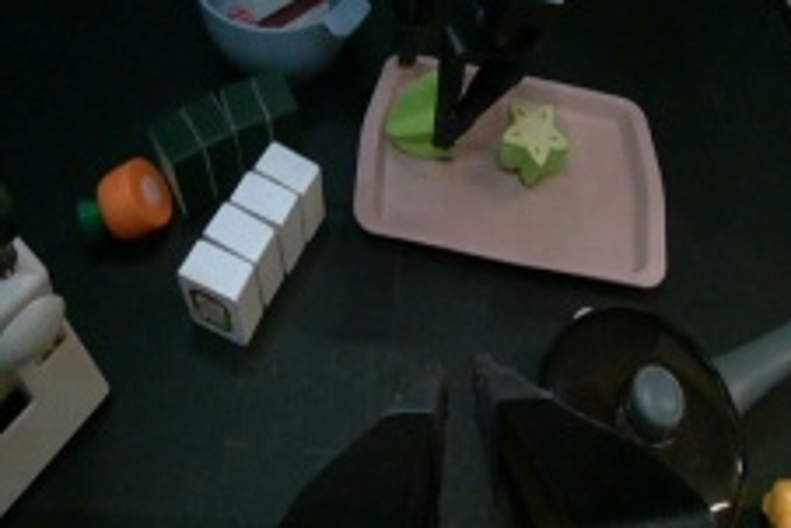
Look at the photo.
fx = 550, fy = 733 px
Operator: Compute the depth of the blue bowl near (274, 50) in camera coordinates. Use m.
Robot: 0.366 meters
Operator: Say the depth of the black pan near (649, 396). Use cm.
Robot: 25.3 centimeters
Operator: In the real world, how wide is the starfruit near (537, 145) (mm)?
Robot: 42 millimeters
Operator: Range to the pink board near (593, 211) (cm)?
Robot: 38.2 centimeters
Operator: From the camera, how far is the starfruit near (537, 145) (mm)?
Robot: 363 millimeters
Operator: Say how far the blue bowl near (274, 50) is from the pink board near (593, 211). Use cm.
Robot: 23.1 centimeters
